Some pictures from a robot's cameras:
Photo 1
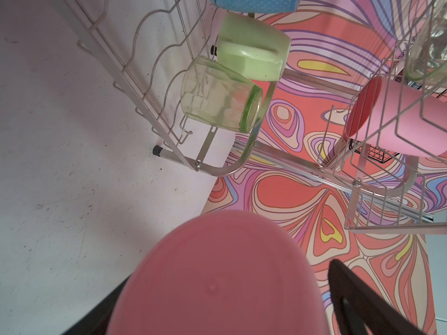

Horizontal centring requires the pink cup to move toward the left.
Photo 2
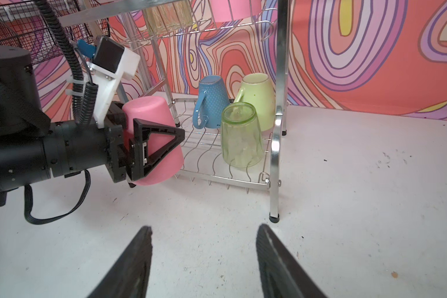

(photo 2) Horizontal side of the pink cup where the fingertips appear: right
